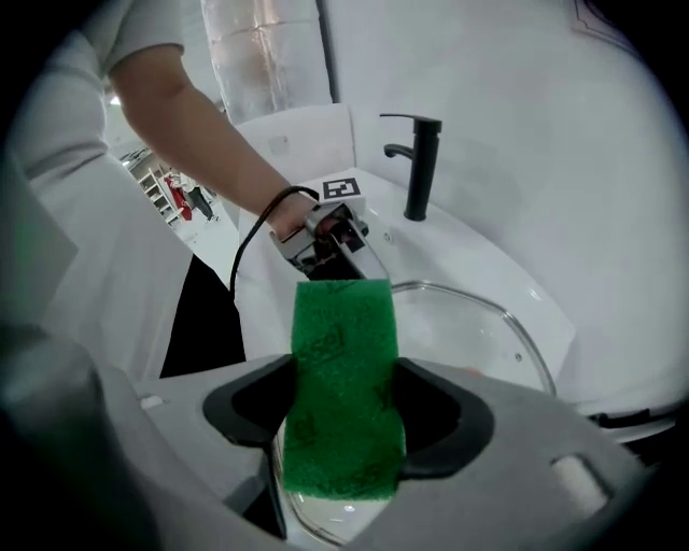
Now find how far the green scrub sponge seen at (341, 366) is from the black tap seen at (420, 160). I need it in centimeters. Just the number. 30.3
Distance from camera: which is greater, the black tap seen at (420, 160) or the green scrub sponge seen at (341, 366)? black tap
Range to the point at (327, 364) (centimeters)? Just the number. 8.5
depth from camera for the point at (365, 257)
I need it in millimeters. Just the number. 183
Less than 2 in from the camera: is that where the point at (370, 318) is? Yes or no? No
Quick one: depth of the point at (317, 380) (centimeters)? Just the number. 8.1
